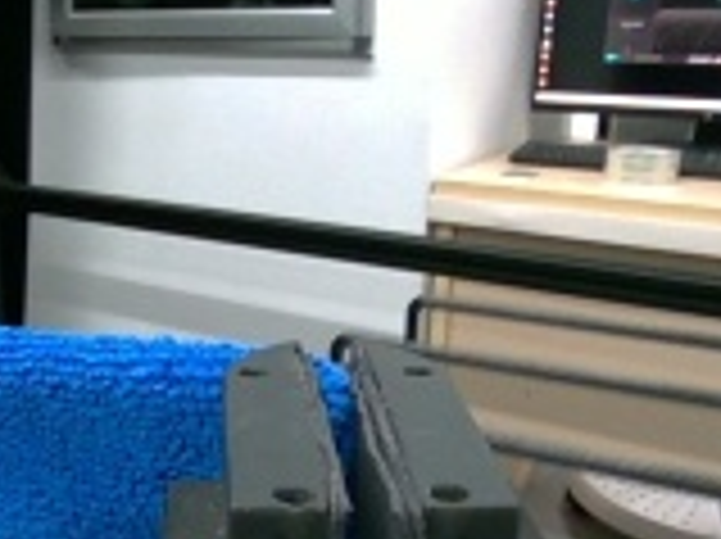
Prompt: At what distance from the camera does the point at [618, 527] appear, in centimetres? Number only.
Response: 188.8

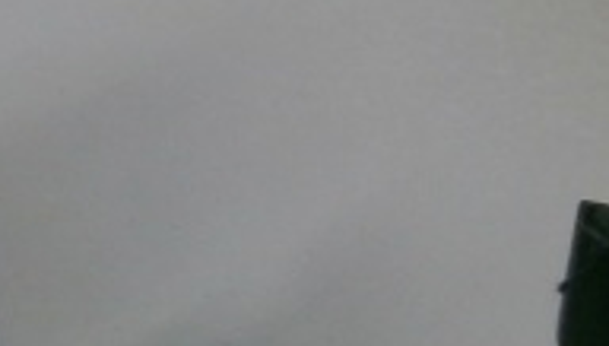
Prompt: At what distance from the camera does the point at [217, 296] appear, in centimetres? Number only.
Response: 14.6

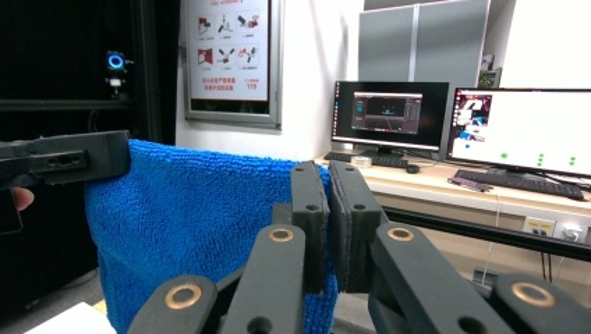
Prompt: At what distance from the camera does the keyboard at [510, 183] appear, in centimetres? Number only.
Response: 125.7

